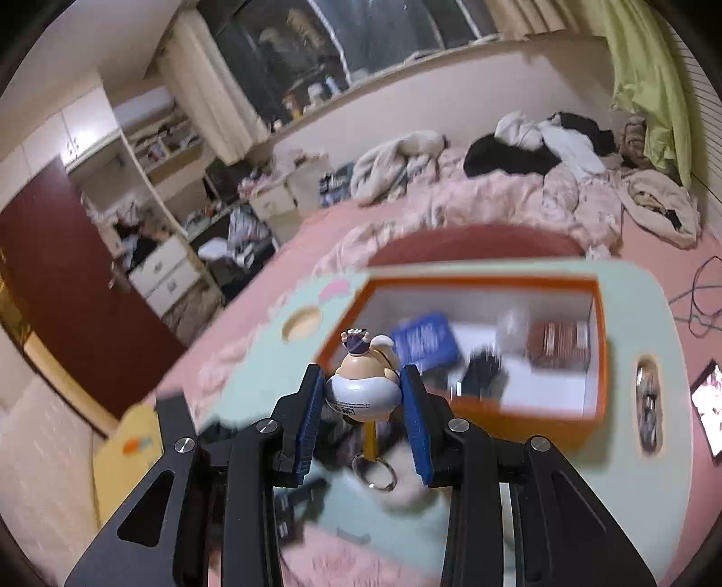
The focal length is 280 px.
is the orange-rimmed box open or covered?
open at the top
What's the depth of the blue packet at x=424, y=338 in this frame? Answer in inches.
10.9
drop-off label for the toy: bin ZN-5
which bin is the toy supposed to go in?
it should go in bin ZN-5.
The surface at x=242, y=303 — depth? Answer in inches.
40.7
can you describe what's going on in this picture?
a black gripper with blue pads is holding a little round toy figure with a metal ring over a pale green table. an orange-rimmed box with a few items in it sits on the table. behind it is a messy room with piles of clothes, white cabinets and a window.
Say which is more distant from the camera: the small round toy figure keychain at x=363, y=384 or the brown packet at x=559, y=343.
brown packet
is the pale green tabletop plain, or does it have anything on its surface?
it's mostly plain, with a pink rounded patch near its far left corner.
